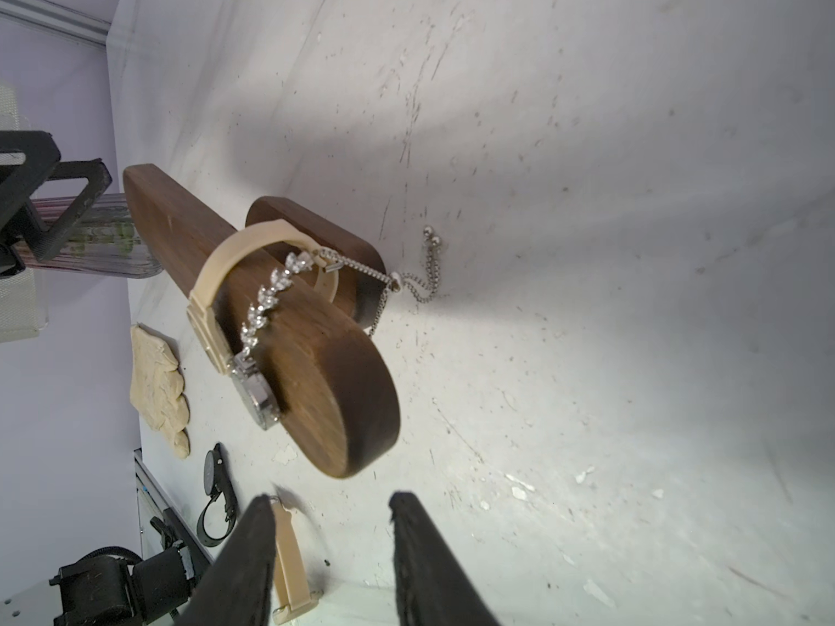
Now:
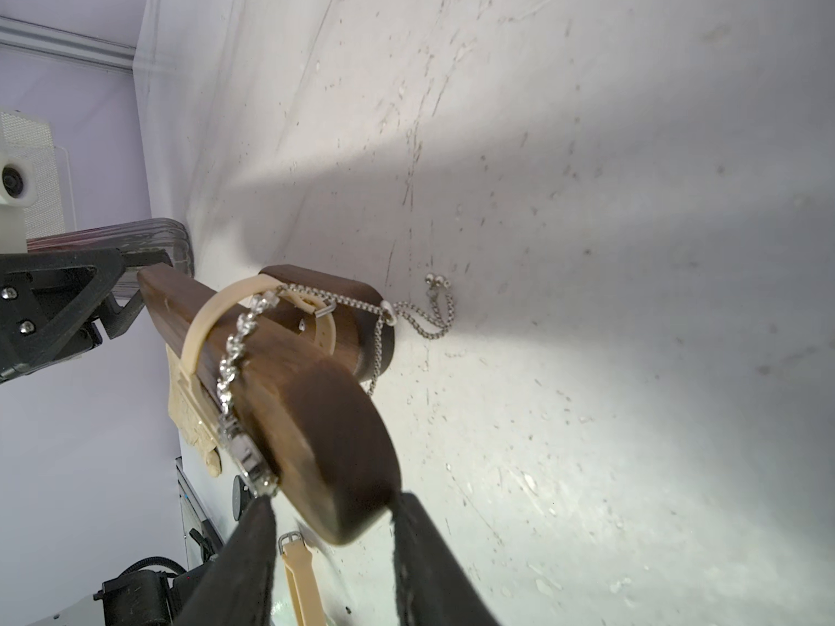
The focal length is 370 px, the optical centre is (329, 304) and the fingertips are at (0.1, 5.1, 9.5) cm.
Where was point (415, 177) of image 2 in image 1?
[412, 136]
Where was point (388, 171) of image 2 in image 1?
[387, 132]
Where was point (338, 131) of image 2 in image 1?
[337, 97]
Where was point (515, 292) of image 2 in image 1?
[501, 231]
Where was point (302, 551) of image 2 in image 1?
[281, 512]
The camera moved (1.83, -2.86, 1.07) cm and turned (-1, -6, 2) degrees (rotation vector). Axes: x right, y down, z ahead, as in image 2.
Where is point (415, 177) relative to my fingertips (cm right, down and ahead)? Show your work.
In image 1: (412, 136)
Lens distortion: small
Without the rotation = (412, 136) rotated by (1, 6, -2) degrees = (448, 120)
Shift in y = 120 − 177 = -57 px
Pixels from centre = 120 − 304 = -184 px
Depth = (focal length × move down − pixels from centre × move ahead) ÷ shift = (370 × (-2.86) − (-184) × 1.07) ÷ (-57) = (-1058.2 − (-196.88)) ÷ (-57) = -861.32 ÷ (-57) = 15.1 cm
Right of the camera ≈ 3.5 cm
Down from the camera ≈ -4.8 cm
From the fingertips = (right, down, depth) − fingertips = (3.5, -4.8, 15.1) − (0.1, 5.1, 9.5) = (3.4, -9.9, 5.6) cm
Is that point where the fingertips would close? no
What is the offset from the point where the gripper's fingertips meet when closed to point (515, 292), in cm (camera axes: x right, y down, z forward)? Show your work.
In image 1: (501, 231)
Lens distortion: small
Without the rotation = (501, 231) rotated by (1, 6, -2) degrees = (549, 213)
Shift in y = 213 − 292 = -79 px
Pixels from centre = 213 − 304 = -91 px
Depth = (focal length × move down − pixels from centre × move ahead) ÷ shift = (370 × (-2.86) − (-91) × 1.07) ÷ (-79) = (-1058.2 − (-97.37)) ÷ (-79) = -960.83 ÷ (-79) = 12.2 cm
Right of the camera = (x − centre x) × depth ÷ focal length = (515 − 329) × 12.2 ÷ 370 = 6.1 cm
Down from the camera = (y − centre y) × depth ÷ focal length = (292 − 304) × 12.2 ÷ 370 = -0.4 cm
From the fingertips = (right, down, depth) − fingertips = (6.1, -0.4, 12.2) − (0.1, 5.1, 9.5) = (6.0, -5.5, 2.7) cm
Is that point where the fingertips would close? no
